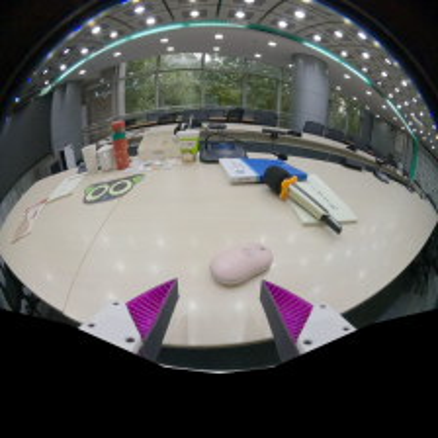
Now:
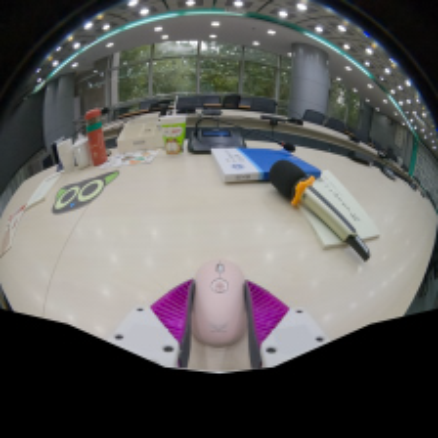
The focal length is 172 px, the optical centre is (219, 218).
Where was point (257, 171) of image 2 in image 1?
[254, 174]
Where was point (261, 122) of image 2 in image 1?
[262, 135]
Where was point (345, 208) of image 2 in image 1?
[325, 201]
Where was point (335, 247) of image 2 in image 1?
[313, 225]
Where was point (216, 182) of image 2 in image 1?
[223, 184]
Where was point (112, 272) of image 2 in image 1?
[150, 237]
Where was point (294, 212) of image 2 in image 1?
[282, 202]
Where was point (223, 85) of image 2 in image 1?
[227, 97]
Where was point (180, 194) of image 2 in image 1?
[197, 191]
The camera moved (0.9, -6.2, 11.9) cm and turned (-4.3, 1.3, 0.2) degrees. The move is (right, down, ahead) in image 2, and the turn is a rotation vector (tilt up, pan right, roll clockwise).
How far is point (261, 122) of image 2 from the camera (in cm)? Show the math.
In image 1: (262, 135)
Lens distortion: too large to triangulate
Depth by eye ≈ 148.7 cm
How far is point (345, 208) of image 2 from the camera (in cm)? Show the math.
In image 1: (325, 201)
Lens distortion: too large to triangulate
Depth by eye ≈ 32.6 cm
